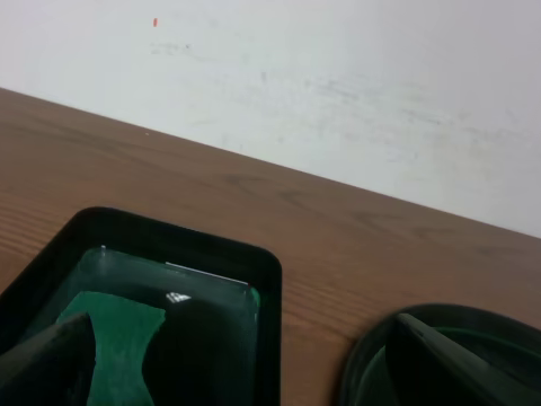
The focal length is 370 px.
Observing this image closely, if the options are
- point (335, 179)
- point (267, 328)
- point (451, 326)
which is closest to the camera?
point (267, 328)

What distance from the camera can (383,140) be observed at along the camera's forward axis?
59.8cm

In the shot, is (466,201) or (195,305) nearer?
(195,305)

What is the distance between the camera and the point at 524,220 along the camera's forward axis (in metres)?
0.66

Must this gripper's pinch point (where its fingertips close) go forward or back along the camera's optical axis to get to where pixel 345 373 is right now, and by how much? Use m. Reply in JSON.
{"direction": "forward", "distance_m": 0.190}

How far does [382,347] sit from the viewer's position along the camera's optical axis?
0.32 meters

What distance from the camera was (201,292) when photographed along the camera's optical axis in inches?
13.01

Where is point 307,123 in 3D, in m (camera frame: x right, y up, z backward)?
(0.057, 0.126, -0.588)

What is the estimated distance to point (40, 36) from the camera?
1.770 feet

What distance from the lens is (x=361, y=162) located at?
2.034ft

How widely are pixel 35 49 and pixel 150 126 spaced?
21.4cm

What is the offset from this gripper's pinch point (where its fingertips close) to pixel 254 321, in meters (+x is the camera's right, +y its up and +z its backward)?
(-0.006, -0.070, -0.223)

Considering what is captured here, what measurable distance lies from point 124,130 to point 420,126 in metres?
0.47

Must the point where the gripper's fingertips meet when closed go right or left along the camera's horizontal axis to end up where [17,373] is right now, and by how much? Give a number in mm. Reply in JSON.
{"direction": "left", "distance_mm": 36}

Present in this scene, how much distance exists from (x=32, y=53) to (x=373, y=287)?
24.13 inches

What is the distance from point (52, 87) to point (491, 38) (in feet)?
2.19

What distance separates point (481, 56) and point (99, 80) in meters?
0.57

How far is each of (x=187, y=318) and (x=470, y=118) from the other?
513 millimetres

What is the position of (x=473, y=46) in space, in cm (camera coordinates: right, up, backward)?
(28.0, 21.6, -52.5)

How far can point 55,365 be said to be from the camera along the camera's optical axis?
0.07 metres

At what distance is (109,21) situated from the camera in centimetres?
52.4

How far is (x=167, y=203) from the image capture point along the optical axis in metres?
0.44

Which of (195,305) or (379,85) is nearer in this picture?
(195,305)

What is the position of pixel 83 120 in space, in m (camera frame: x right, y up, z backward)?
(-0.303, 0.134, -0.569)

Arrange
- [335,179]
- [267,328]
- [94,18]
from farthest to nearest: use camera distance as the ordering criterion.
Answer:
[335,179]
[94,18]
[267,328]

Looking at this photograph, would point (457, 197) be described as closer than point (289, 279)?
No

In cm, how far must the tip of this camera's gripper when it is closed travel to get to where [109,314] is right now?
21.1
